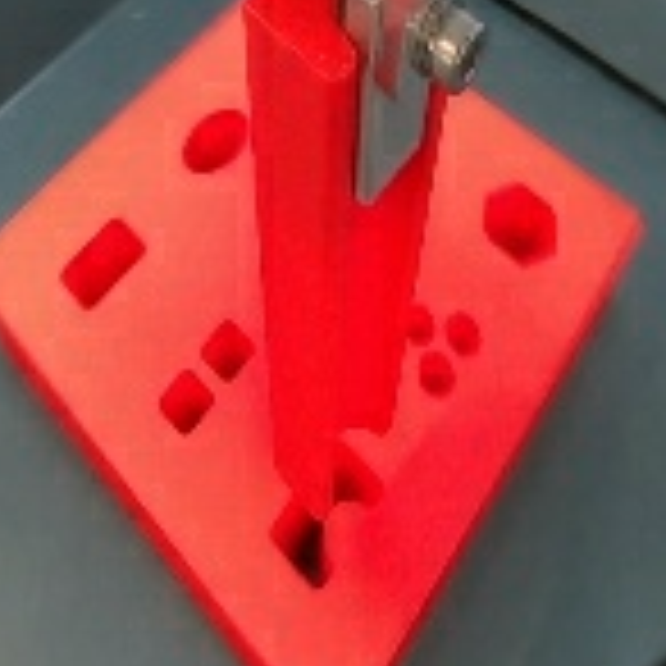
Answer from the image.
Operator: How far is pixel (348, 111) from me, looking through this camera?
(A) 80 mm (B) 200 mm (C) 127 mm (D) 51 mm
Robot: (C) 127 mm
Operator: How far is pixel (572, 43) from me, looking through this camera?
(A) 460 mm (B) 303 mm
Robot: (A) 460 mm
Operator: How far is pixel (348, 577) from me, looking through this camera?
(A) 270 mm (B) 1721 mm (C) 501 mm (D) 928 mm
Robot: (A) 270 mm
Operator: How far is pixel (317, 6) from me, looking through this camera?
(A) 59 mm (B) 124 mm
Robot: (B) 124 mm
Operator: How far is pixel (472, 326) from me, looking through this camera?
(A) 68 mm (B) 318 mm (C) 147 mm
Robot: (B) 318 mm
